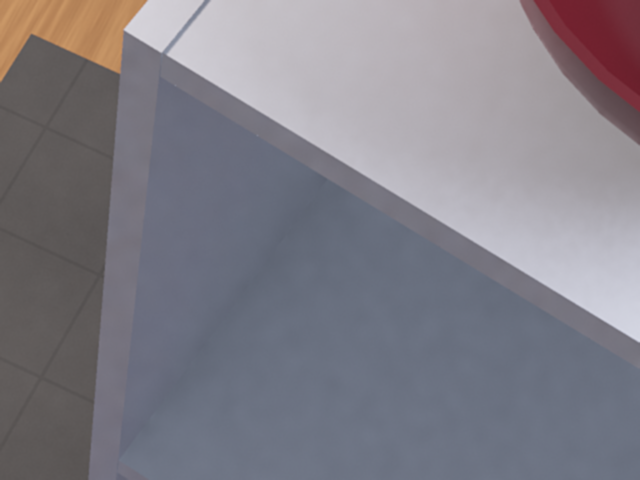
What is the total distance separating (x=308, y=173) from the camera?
0.761 metres

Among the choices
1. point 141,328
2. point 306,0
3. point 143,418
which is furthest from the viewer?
point 143,418

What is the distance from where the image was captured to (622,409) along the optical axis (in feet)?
2.526

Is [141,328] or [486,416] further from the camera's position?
[486,416]

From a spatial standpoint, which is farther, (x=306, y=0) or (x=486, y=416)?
(x=486, y=416)

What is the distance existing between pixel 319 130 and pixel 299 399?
0.250 meters

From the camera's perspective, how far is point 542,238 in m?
0.514

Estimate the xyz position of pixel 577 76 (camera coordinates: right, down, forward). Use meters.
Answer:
(0.053, -0.034, 0.480)

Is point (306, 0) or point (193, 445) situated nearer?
point (306, 0)

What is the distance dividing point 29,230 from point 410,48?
21.73 inches

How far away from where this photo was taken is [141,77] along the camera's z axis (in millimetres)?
538

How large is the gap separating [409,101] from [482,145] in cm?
2.0

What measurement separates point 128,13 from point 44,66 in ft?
0.168

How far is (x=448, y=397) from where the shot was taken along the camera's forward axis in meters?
0.764

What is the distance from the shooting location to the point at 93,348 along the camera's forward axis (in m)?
1.038

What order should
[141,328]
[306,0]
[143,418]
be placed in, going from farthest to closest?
[143,418]
[141,328]
[306,0]

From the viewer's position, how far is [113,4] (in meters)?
1.124

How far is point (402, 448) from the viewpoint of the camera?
0.754m

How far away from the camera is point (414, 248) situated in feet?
2.588

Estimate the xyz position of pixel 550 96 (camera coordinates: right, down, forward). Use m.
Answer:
(0.053, -0.033, 0.531)

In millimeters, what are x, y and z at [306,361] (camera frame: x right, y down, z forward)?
(-4, 40, 764)

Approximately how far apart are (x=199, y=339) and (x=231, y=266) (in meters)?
0.033

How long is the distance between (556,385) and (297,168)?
0.116 meters
